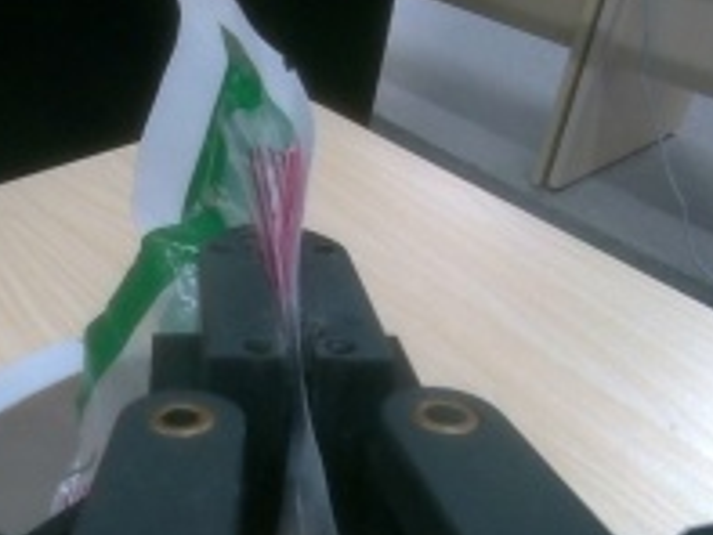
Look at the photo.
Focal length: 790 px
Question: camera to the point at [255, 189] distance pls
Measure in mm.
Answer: 112

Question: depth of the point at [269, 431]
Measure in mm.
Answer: 80

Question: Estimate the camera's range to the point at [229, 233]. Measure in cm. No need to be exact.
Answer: 12

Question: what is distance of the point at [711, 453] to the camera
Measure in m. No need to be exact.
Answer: 0.43

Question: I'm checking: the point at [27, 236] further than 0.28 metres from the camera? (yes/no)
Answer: yes

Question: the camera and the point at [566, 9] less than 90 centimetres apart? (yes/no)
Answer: no

